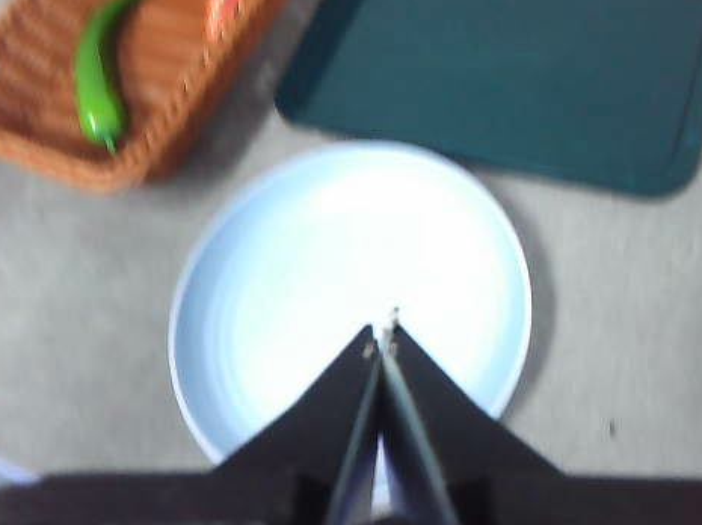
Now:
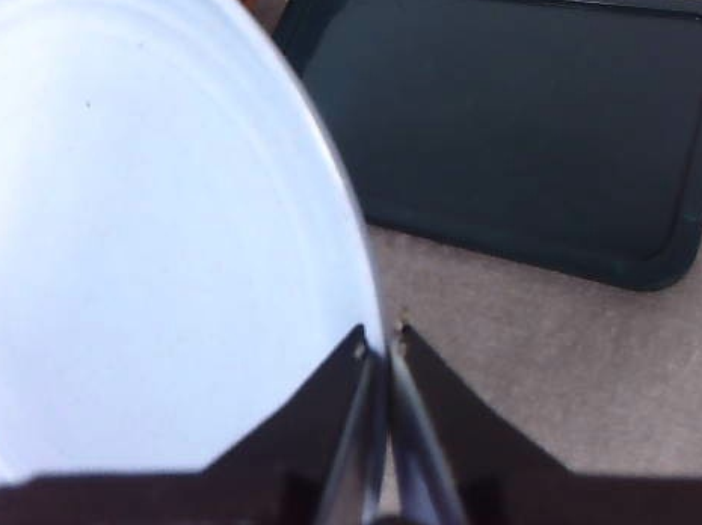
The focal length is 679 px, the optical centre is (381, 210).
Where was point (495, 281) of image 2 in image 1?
[521, 196]
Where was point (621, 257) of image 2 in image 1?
[631, 173]
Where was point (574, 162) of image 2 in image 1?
[590, 98]
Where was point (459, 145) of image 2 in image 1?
[488, 87]
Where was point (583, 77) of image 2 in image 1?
[597, 31]
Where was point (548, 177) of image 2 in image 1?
[567, 111]
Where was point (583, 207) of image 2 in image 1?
[598, 134]
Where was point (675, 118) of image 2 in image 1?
[677, 63]
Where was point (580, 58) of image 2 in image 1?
[594, 16]
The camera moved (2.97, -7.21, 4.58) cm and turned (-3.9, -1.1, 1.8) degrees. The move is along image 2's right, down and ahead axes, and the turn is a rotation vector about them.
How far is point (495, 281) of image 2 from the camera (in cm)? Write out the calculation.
In image 1: (521, 196)
Lens distortion: small
With the camera's turn undone = (521, 196) rotated by (3.9, 1.1, -1.8) degrees = (534, 145)
Parallax in y = 145 - 281 = -136 px
Pixels from centre = 145 - 210 = -65 px
Depth = (focal length · move down - pixels from centre · move ahead) / parallax = (679 · (-7.21) - (-65) · 4.58) / (-136) = (-4895.59 - (-297.7)) / (-136) = -4597.89 / (-136) = 33.8 cm
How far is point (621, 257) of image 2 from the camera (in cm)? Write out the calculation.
In image 1: (631, 173)
Lens distortion: small
With the camera's turn undone = (631, 173) rotated by (3.9, 1.1, -1.8) degrees = (646, 118)
Parallax in y = 118 - 257 = -139 px
Pixels from centre = 118 - 210 = -92 px
Depth = (focal length · move down - pixels from centre · move ahead) / parallax = (679 · (-7.21) - (-92) · 4.58) / (-139) = (-4895.59 - (-421.36)) / (-139) = -4474.23 / (-139) = 32.2 cm
